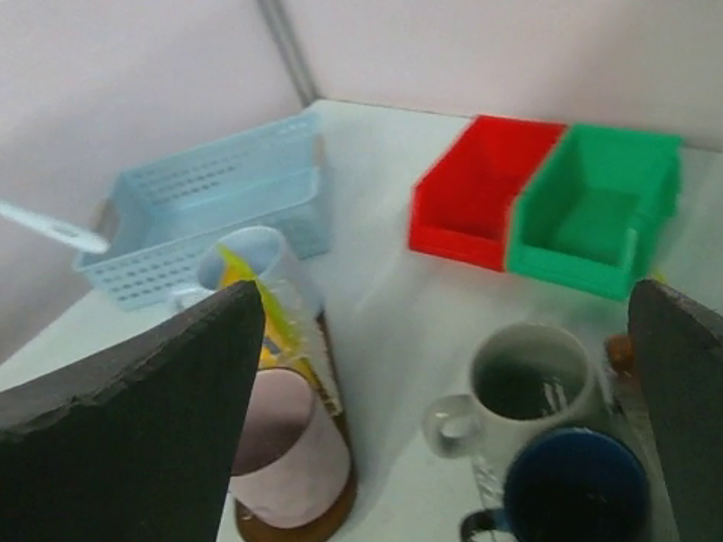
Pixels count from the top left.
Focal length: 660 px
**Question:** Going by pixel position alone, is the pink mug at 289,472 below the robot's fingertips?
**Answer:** yes

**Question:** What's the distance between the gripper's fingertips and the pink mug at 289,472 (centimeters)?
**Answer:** 33.9 centimetres

